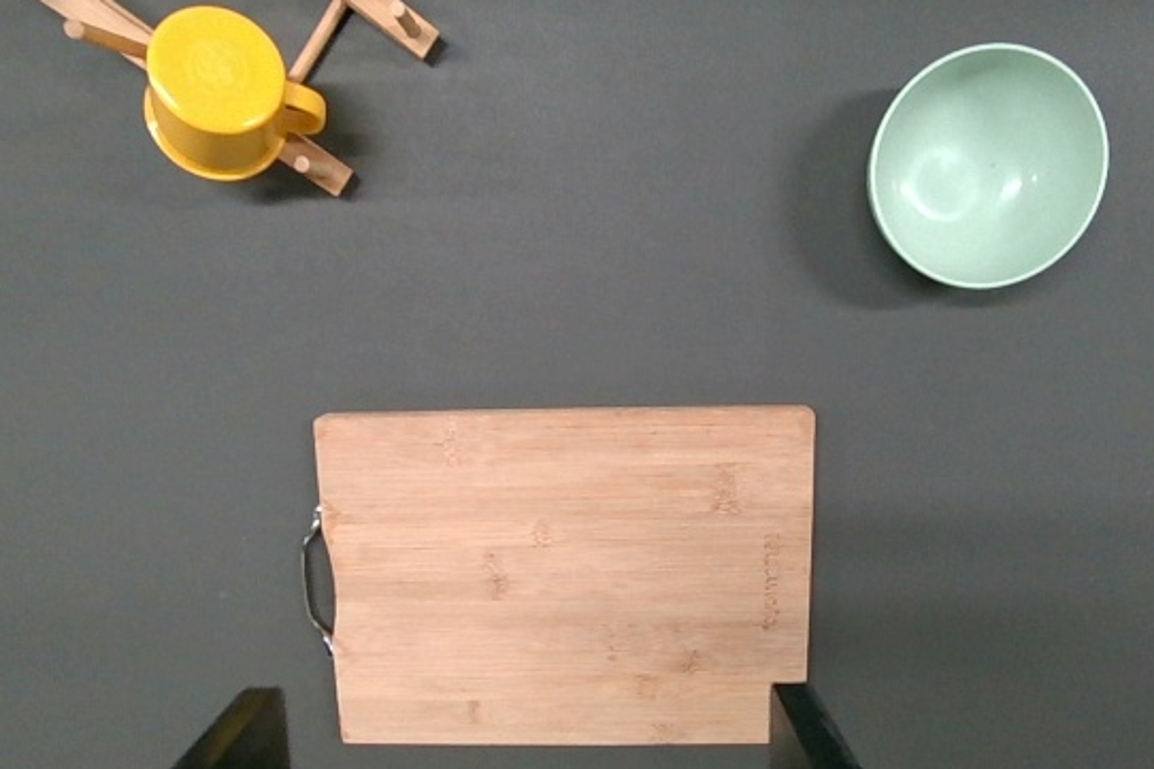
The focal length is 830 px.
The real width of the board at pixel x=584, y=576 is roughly 32.4 centimetres.
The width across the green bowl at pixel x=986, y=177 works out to 13.1 centimetres.
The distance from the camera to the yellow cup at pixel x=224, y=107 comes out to 42.4 centimetres.
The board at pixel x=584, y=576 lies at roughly 56.3 centimetres from the camera.
